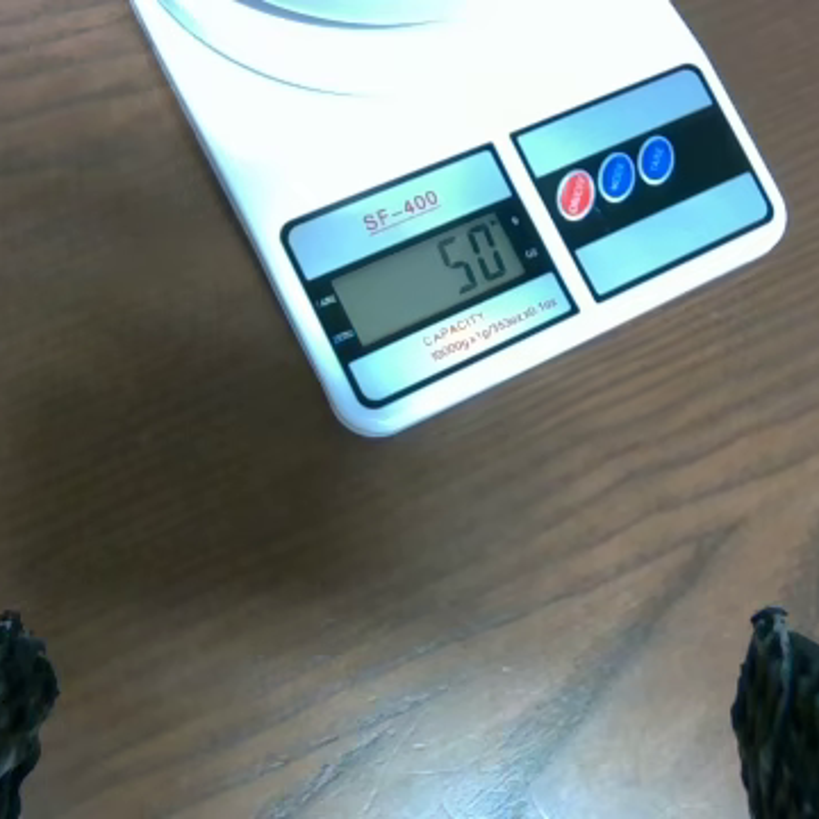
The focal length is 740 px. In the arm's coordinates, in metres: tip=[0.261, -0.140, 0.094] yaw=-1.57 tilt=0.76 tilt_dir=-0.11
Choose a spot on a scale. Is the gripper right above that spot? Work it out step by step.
Scale: pixel (460, 251)
Spot straight below the gripper: (353, 655)
Offset right in the picture ≈ 0.025 m
Offset up in the picture ≈ 0.106 m
Picture right, in the arm's axes = (cos(yaw), sin(yaw)) = (cos(-1.57), sin(-1.57)) = (0.001, -1.000)
Picture up, in the arm's axes = (-sin(yaw), cos(yaw)) = (1.000, 0.001)
Move = offset right · picture right + offset up · picture up = 0.025 · (0.001, -1.000) + 0.106 · (1.000, 0.001) = (0.106, -0.025) m
Goal = tip + move = (0.261, -0.140) + (0.106, -0.025) = (0.367, -0.165) m
Distance to move = √(0.106² + (-0.025)²) = 0.109 m
Lined up (within 0.02 m)? 0.109 ≥ 0.02, so no
